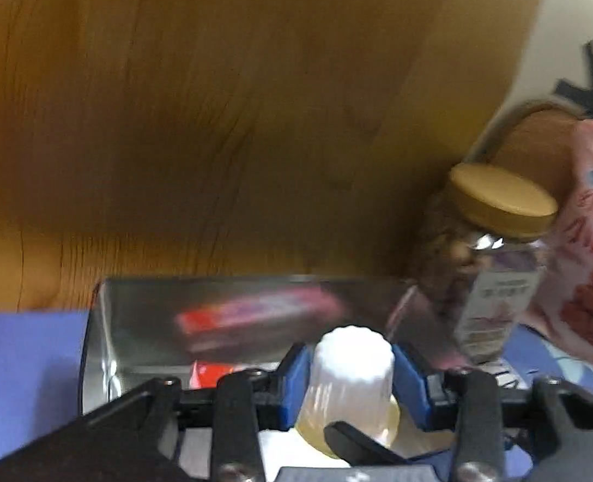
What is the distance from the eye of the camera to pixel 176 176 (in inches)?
10.69

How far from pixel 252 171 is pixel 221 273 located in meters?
0.097

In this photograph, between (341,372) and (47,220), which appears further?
(47,220)

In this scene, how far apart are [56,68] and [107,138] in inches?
2.38

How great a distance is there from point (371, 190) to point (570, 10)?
24.0cm

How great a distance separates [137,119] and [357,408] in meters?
0.211

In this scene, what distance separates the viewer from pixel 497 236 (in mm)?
260

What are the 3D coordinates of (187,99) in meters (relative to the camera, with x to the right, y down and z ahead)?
(-0.070, -0.088, 0.238)

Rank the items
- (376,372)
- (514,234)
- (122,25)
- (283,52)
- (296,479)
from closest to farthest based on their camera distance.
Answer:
(296,479), (376,372), (122,25), (283,52), (514,234)

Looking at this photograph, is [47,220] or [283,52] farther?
[47,220]

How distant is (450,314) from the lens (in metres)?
0.287

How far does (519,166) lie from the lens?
32.1 centimetres

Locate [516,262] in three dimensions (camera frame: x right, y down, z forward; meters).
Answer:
(0.158, 0.015, 0.263)

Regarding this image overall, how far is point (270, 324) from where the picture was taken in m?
0.251

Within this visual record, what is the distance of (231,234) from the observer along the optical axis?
1.031 feet

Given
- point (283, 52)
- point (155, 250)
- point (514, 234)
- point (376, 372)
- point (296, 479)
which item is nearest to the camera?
point (296, 479)

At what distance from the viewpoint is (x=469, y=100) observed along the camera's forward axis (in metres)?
0.271

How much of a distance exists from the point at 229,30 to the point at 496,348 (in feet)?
1.040

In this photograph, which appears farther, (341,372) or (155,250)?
(155,250)

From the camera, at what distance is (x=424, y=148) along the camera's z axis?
0.297 m

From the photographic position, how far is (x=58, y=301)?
26.7 cm

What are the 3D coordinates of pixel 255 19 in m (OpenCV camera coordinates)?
(-0.028, -0.129, 0.213)

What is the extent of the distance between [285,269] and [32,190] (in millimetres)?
218
